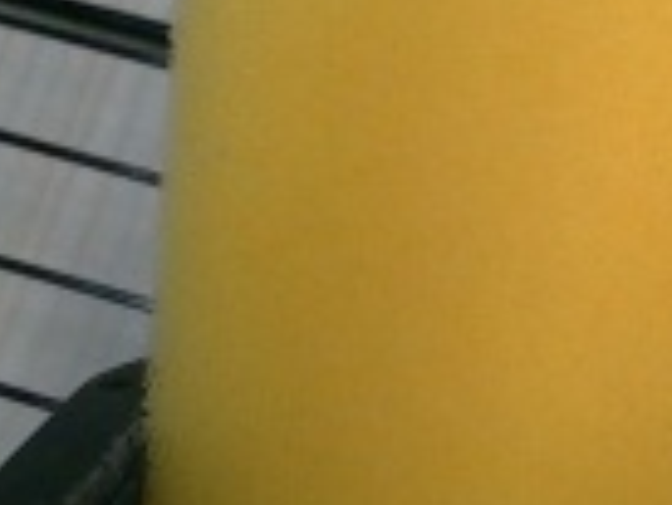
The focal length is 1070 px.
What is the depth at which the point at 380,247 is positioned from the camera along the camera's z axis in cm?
7.5

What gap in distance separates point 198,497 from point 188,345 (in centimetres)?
1.1

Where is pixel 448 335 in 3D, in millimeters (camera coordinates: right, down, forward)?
(8, 6, 73)

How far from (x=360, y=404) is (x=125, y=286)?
0.403 feet

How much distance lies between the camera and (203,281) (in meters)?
0.077

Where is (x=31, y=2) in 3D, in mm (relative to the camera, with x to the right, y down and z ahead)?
(-54, -45, 209)

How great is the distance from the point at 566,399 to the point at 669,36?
2.6 cm

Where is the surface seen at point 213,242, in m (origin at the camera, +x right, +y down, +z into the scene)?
(-0.008, -0.001, 0.077)

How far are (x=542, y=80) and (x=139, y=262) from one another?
12.7 cm

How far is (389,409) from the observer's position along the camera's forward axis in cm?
7.3

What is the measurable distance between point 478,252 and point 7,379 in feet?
0.440

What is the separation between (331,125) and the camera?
0.076 meters

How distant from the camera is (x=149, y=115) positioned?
19.9cm

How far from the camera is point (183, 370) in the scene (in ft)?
0.254

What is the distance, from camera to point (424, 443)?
7.3 centimetres

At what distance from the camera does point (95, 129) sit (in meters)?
0.200

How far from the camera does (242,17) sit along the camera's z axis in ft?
0.258
